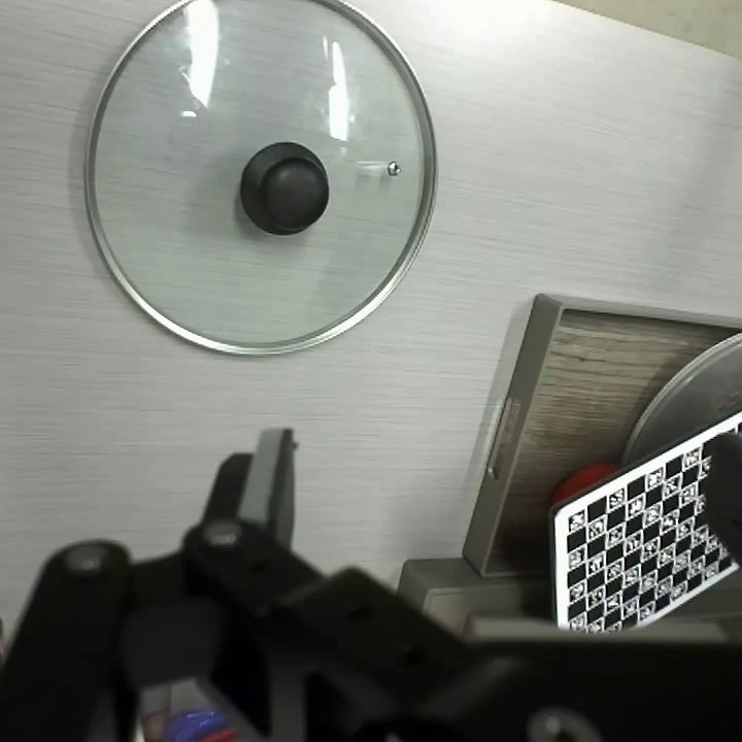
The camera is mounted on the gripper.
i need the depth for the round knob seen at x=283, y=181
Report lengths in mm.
482

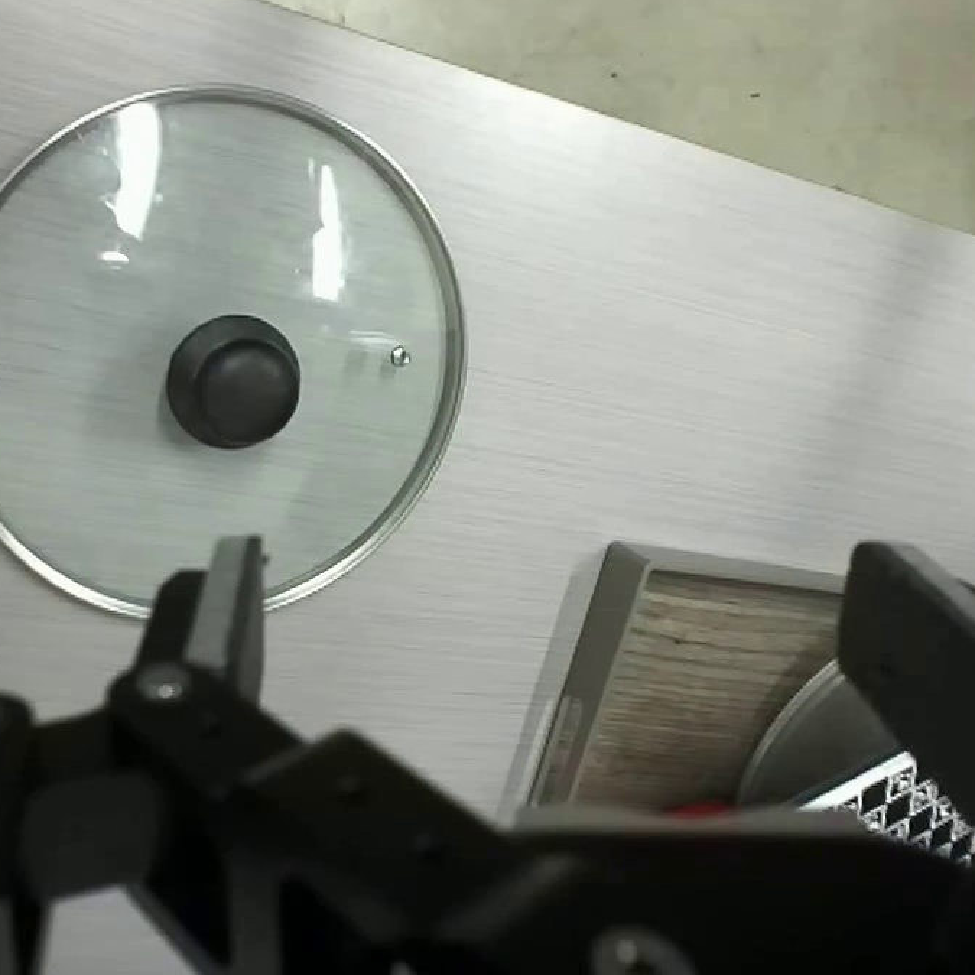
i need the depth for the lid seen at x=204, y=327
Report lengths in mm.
462

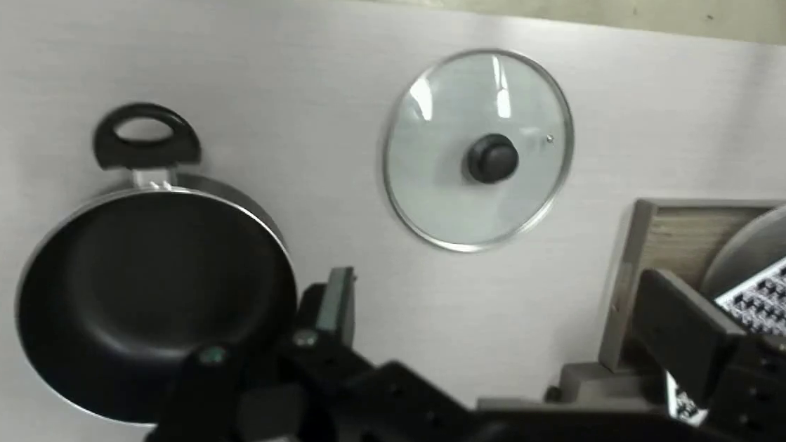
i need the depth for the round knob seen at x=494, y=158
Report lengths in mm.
592

